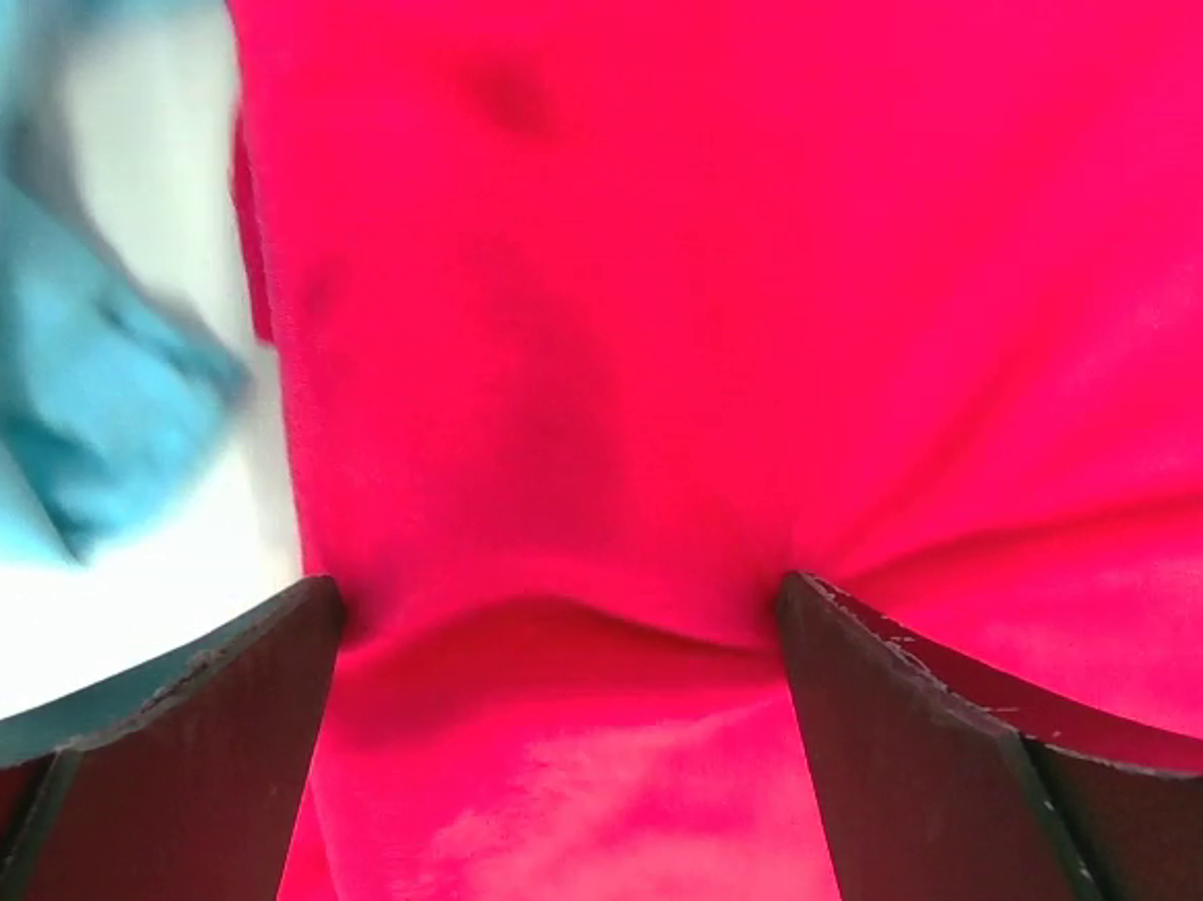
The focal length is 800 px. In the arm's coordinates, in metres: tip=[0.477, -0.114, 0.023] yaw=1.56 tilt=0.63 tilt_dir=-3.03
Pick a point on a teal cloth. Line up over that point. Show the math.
Teal cloth: at (42, 349)
Going straight down, the gripper lands at: (554, 592)
Error right in the image ≈ -0.089 m
Error up in the image ≈ 0.046 m
Image right, in the arm's axes = (cos(yaw), sin(yaw)) = (cos(1.56), sin(1.56)) = (0.011, 1.000)
Image up, in the arm's axes = (-sin(yaw), cos(yaw)) = (-1.000, 0.011)
Move = error right × image right + error up × image up = -0.089 × (0.011, 1.000) + 0.046 × (-1.000, 0.011) = (-0.047, -0.088) m
Goal = tip + move = (0.477, -0.114) + (-0.047, -0.088) = (0.430, -0.202) m
Length of the move = √((-0.047)² + (-0.088)²) = 0.100 m
Lined up before moving (within 0.02 m)? 0.100 ≥ 0.02, so no
